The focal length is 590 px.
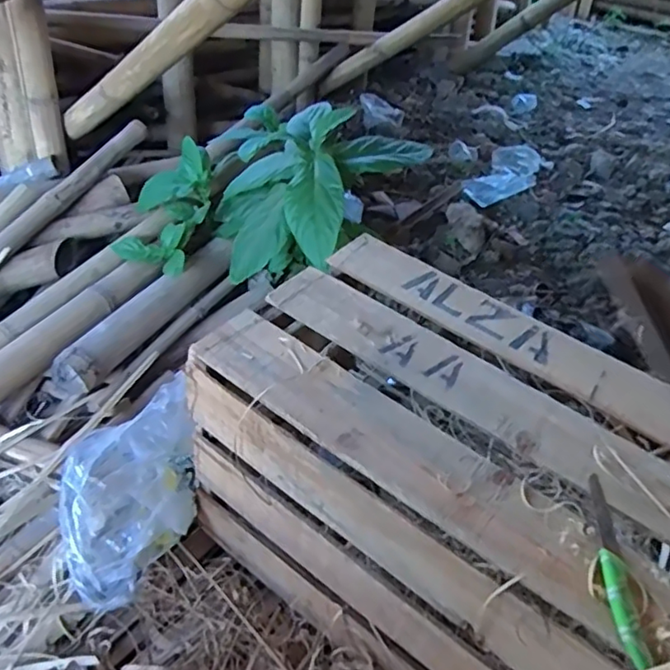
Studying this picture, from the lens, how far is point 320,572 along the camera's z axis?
70.7 cm

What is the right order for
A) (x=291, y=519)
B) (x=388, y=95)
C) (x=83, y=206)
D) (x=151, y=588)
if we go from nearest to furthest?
(x=291, y=519) → (x=151, y=588) → (x=83, y=206) → (x=388, y=95)

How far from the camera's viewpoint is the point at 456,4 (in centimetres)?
148.5

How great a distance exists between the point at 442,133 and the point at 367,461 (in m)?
1.691

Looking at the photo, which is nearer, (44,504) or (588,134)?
(44,504)

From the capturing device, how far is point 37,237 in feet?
3.772

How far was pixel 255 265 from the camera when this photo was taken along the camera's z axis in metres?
1.108

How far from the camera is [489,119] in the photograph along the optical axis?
2.115 m

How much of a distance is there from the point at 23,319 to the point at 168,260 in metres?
0.286

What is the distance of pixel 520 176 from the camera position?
1814 millimetres

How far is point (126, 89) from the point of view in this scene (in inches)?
42.54

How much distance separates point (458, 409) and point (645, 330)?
93.3cm

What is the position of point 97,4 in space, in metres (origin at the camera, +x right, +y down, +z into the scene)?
(-0.605, -0.842, 1.447)

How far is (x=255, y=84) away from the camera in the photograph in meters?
1.942

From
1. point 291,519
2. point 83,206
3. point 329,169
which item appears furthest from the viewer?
point 83,206

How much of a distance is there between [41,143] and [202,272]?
48.3cm

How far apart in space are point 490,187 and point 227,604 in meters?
1.382

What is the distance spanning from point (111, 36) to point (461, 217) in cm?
101.5

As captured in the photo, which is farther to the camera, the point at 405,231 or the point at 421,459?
the point at 405,231

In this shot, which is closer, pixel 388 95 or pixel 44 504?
pixel 44 504

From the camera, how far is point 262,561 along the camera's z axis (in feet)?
2.608

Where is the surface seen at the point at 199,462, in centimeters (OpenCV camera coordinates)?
(-17.5, 16.3, 77.1)

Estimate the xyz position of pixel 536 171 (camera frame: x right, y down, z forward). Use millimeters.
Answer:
(638, -517, 1850)
